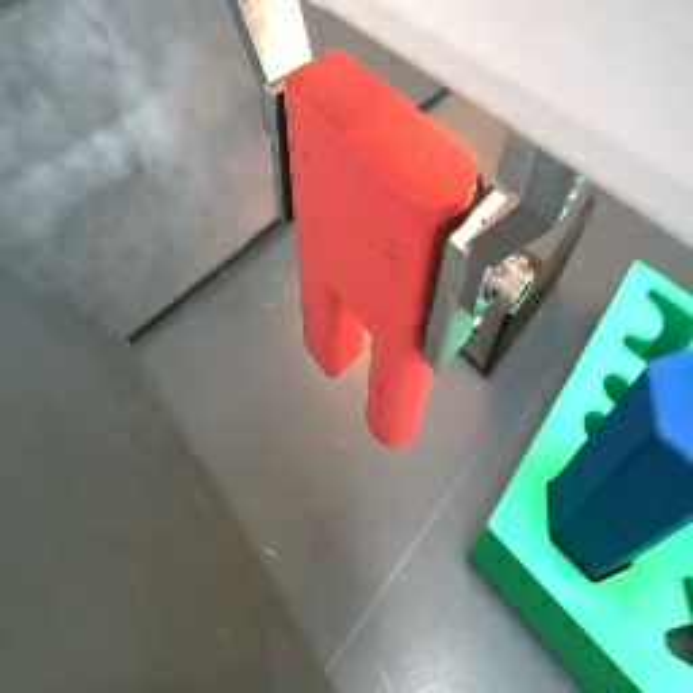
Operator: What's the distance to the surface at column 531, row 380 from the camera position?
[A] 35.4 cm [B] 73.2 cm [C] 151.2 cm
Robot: A
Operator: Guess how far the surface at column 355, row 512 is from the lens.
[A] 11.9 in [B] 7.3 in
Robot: A
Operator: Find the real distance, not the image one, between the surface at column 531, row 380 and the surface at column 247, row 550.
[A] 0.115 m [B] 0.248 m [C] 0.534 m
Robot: B
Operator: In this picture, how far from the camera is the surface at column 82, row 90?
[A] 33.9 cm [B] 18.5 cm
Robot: A
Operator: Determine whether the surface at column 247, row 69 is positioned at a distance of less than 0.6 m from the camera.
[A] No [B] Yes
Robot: B
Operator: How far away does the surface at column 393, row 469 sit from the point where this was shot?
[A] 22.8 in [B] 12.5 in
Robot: B
